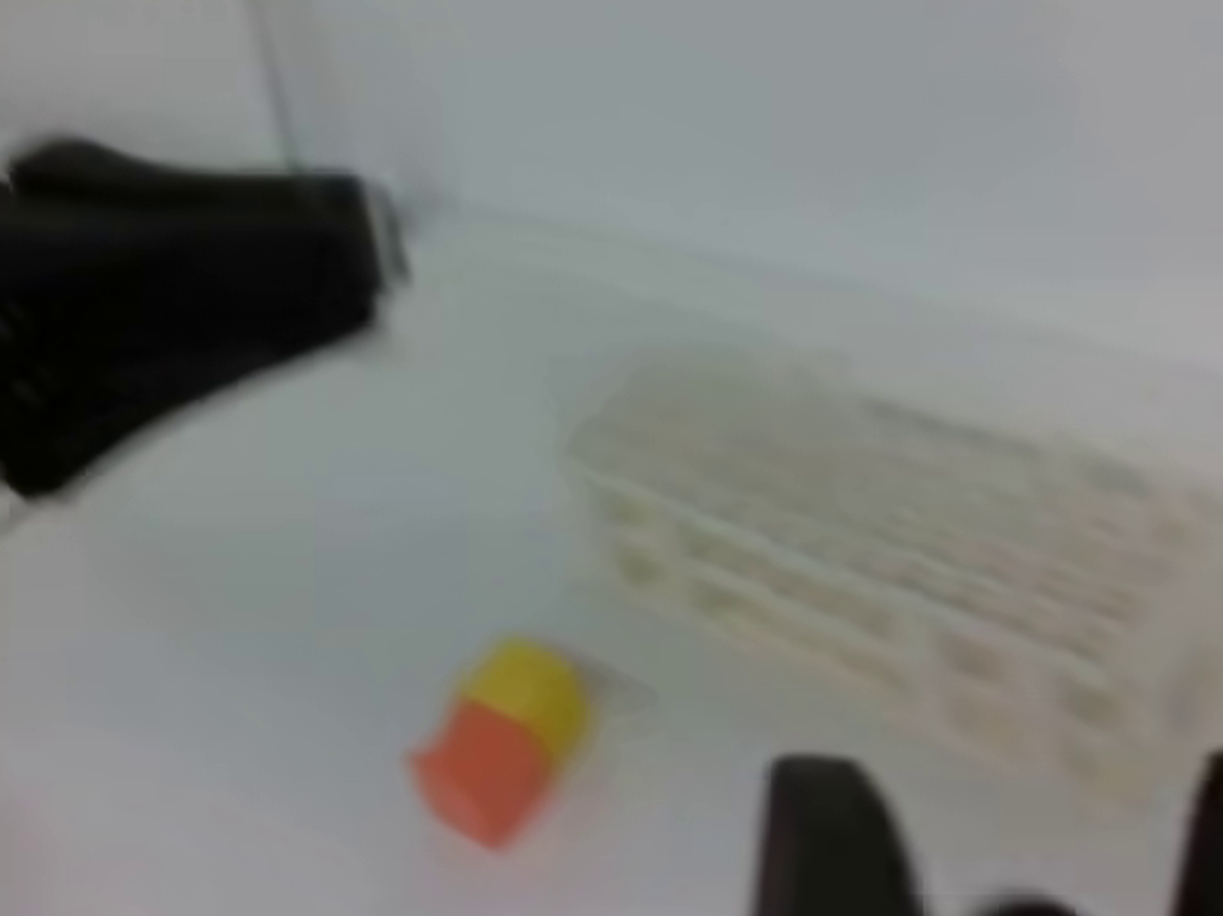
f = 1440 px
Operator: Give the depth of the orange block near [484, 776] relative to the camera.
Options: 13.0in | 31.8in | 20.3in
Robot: 20.3in
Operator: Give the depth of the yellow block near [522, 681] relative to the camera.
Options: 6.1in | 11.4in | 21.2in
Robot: 21.2in
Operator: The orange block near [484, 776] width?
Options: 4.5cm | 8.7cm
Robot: 4.5cm
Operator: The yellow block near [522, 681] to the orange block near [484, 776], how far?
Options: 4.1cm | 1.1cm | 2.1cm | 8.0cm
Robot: 4.1cm
